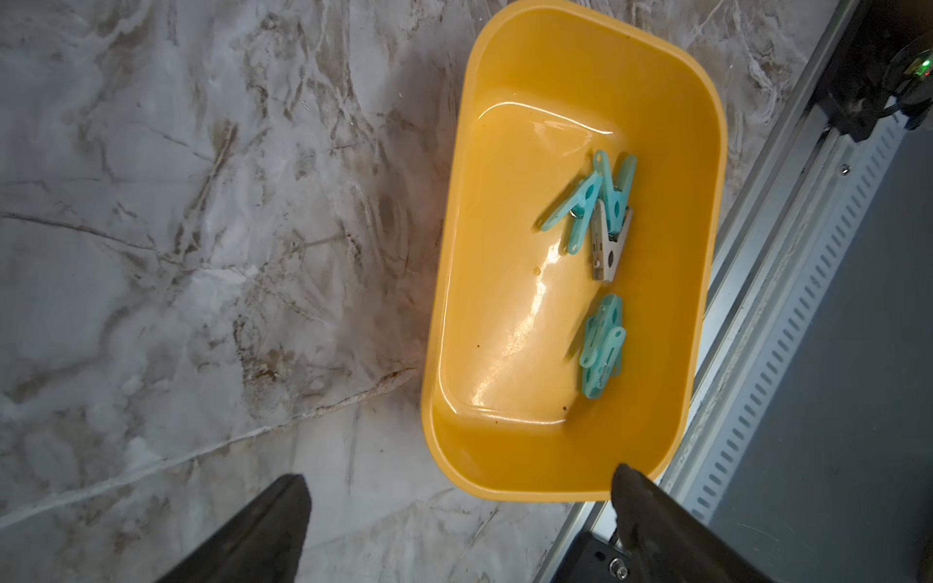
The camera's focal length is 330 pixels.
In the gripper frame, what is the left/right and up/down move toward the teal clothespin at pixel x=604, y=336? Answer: Right: 10.4 cm, down: 4.2 cm.
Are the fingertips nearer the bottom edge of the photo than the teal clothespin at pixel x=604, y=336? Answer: Yep.
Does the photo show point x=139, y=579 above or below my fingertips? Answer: Below.
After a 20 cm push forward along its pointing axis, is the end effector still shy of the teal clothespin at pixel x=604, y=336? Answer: Nope.
